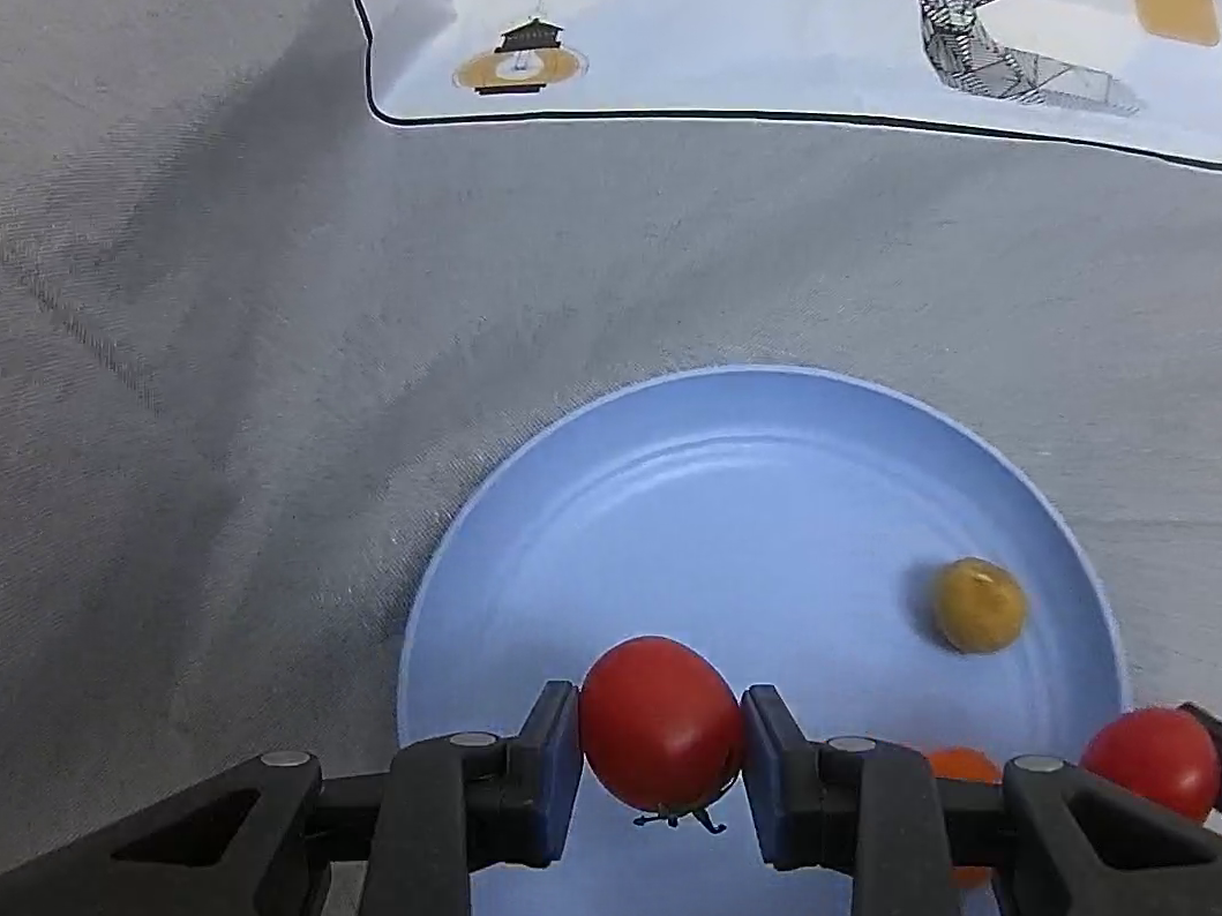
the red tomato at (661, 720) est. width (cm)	3.1
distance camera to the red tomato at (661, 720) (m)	0.135
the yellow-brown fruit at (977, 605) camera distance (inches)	8.8
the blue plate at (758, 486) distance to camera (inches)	10.0
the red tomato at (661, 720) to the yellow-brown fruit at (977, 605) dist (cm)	12.4
